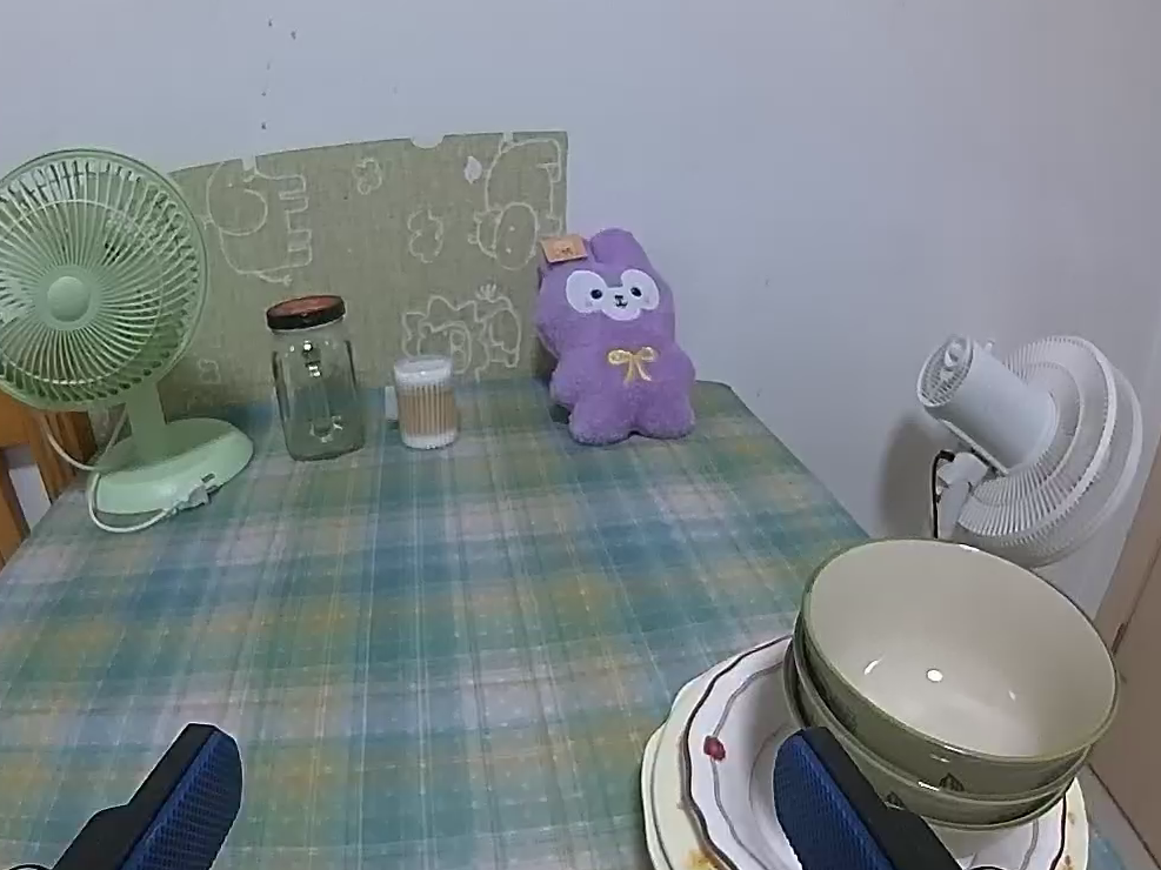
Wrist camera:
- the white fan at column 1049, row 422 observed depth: 633 mm.
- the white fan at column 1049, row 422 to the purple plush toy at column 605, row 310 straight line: 520 mm.
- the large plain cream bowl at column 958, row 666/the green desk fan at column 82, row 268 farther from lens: The green desk fan.
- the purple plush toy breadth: 118 mm.
